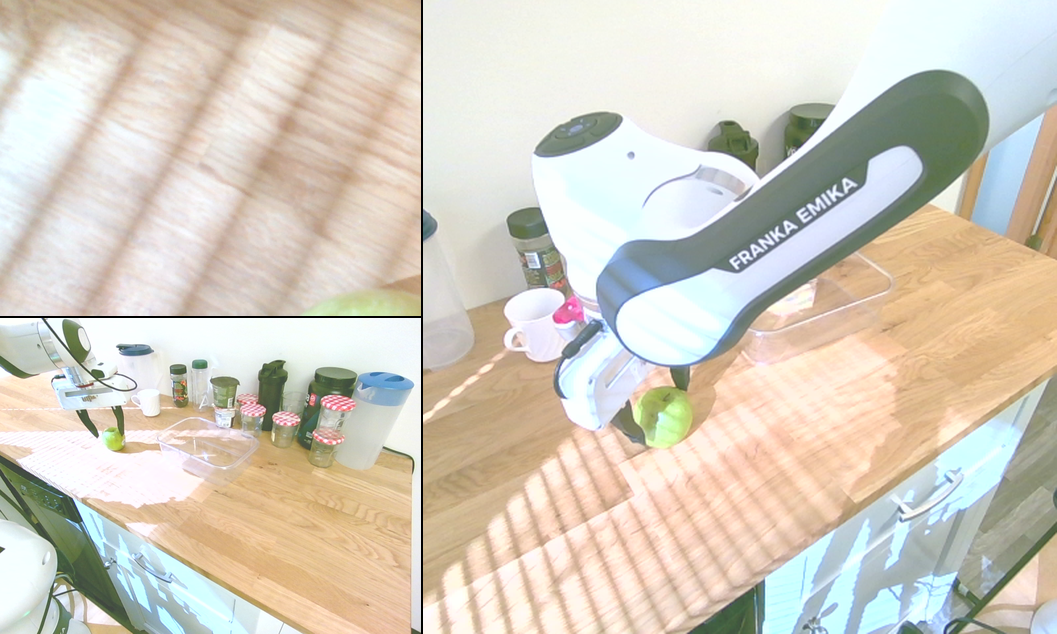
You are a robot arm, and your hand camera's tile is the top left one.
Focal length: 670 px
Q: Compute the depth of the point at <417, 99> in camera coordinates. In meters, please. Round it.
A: 0.19 meters
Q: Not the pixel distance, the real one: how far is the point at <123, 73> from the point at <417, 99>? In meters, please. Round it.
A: 0.08 meters
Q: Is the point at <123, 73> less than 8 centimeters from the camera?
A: no
